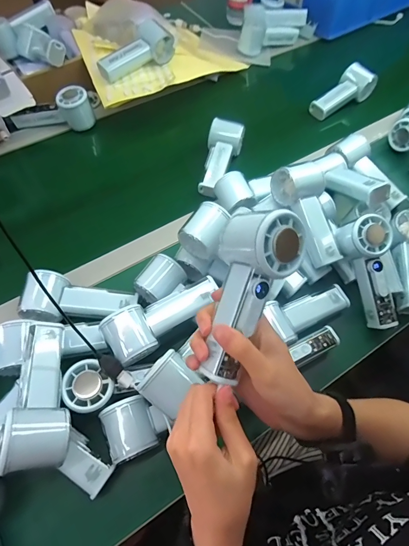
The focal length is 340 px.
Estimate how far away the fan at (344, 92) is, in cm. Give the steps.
Opposite edges: (318, 120), (369, 70)
True span ≈ 14.8 cm
Span in pixels = √((369 - 318)² + (120 - 70)²) = 71 px
Depth = focal length · true span / span in pixels = 340 · 14.8 / 71 = 70.9 cm
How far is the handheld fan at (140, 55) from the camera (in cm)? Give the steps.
Opposite edges: (109, 82), (168, 31)
True span ≈ 15.0 cm
Span in pixels = √((168 - 109)² + (82 - 31)²) = 78 px
Depth = focal length · true span / span in pixels = 340 · 15.0 / 78 = 65.4 cm
